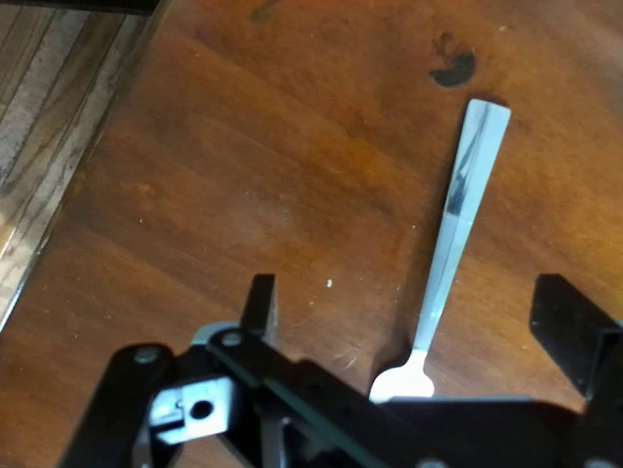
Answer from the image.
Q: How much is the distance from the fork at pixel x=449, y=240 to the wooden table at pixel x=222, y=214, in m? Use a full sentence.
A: The actual distance between the fork at pixel x=449, y=240 and the wooden table at pixel x=222, y=214 is close to 0.101 meters.
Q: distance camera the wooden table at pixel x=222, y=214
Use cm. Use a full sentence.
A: The distance between the lens and the wooden table at pixel x=222, y=214 is 20.8 centimeters.
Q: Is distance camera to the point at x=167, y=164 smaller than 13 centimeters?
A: nope
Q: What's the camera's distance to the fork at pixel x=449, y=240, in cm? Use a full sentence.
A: The depth of the fork at pixel x=449, y=240 is 21.2 centimeters.
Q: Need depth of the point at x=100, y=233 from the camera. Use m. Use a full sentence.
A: The range from the camera to the point at x=100, y=233 is 0.207 meters.
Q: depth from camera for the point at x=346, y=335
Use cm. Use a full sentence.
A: The point at x=346, y=335 sits 21.7 centimeters from the camera.
